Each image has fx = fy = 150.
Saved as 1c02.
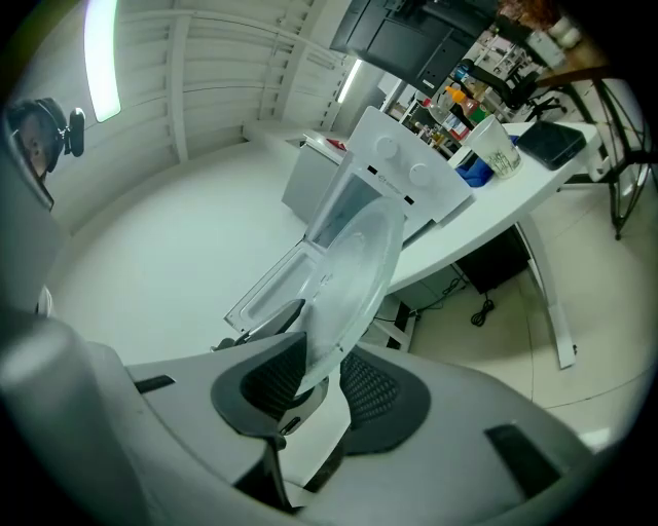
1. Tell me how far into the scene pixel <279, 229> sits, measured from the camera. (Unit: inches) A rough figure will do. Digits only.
49
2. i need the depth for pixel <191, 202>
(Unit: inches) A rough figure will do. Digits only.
41
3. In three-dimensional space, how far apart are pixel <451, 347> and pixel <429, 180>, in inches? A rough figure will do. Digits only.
38
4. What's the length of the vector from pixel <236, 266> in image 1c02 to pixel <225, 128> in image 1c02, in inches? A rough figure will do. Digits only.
81
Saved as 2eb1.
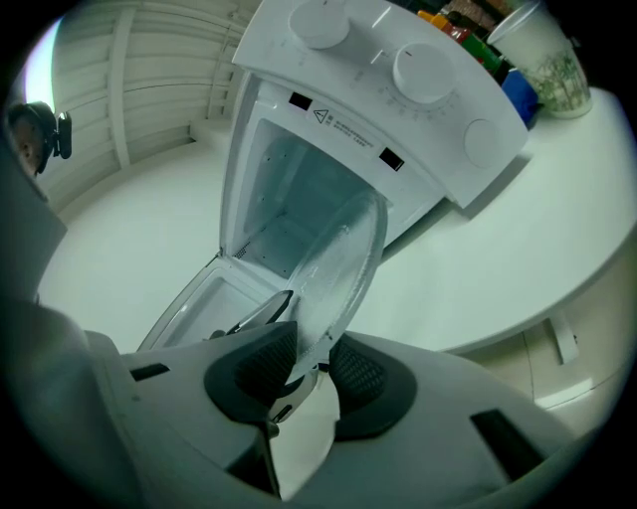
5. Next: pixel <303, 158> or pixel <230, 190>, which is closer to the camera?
pixel <230, 190>
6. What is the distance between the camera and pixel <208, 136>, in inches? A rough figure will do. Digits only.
53
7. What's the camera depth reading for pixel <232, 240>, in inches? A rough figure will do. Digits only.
11
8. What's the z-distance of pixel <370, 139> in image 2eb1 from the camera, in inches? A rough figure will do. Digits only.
5
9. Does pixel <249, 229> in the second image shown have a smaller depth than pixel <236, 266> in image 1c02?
yes
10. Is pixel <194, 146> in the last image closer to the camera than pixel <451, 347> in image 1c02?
no
